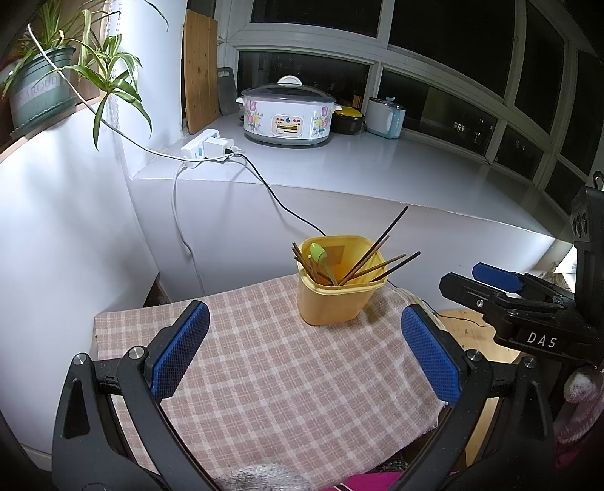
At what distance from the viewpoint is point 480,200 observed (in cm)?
55.3

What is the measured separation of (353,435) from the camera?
26.1 centimetres

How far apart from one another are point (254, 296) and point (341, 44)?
3.425ft

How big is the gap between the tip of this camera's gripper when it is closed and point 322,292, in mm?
199

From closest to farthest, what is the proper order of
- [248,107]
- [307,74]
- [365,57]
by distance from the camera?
[248,107] < [365,57] < [307,74]

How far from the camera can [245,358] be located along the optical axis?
350 millimetres

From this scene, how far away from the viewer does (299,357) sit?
1.197ft

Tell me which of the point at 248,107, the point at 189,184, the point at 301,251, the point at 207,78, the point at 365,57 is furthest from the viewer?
the point at 365,57

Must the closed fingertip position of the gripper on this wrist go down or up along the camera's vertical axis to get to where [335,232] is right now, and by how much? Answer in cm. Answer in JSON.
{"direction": "up", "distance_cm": 4.9}

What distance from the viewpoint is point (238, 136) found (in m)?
0.639

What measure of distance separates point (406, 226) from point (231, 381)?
0.467m

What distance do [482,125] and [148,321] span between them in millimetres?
1714

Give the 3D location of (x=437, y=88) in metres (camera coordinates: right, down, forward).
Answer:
(0.691, -0.776, 0.864)

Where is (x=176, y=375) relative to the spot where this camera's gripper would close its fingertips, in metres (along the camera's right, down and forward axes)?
(-0.049, 0.018, -0.062)

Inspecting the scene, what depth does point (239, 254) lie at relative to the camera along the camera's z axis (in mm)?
554

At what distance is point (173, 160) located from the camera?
1.563 ft

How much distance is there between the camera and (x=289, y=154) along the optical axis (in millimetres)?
557

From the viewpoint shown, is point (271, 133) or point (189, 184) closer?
point (189, 184)

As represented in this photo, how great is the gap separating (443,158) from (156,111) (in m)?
1.031

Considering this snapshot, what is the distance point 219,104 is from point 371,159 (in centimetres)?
66.8

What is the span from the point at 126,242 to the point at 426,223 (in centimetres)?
70.3

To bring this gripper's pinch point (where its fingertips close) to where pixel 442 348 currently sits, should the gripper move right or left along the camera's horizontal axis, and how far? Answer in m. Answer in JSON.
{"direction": "right", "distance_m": 0.053}

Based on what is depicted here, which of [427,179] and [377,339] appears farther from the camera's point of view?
[427,179]

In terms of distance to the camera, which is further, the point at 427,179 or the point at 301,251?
the point at 427,179

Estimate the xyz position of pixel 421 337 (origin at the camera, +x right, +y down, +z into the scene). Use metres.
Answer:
(0.052, 0.043, 0.086)

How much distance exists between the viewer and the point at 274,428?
26.5 centimetres

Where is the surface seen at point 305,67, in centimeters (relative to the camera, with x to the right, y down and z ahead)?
(0.9, -79.8, 87.1)
